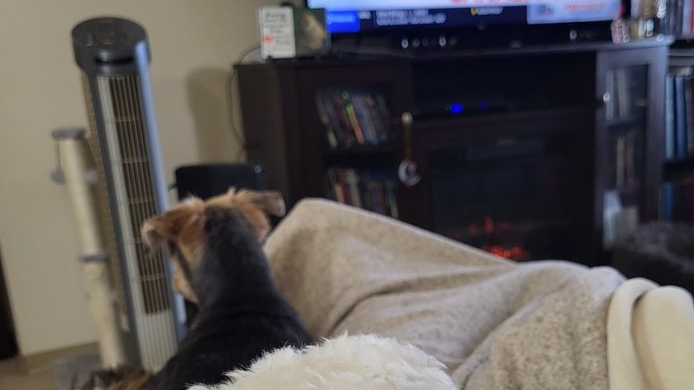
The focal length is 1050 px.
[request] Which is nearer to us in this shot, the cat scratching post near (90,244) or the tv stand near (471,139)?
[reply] the cat scratching post
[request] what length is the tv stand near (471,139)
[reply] 156.6 centimetres
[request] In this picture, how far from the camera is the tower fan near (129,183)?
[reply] 269.7 centimetres
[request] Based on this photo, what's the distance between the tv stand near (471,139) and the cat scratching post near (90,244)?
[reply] 147.1 centimetres
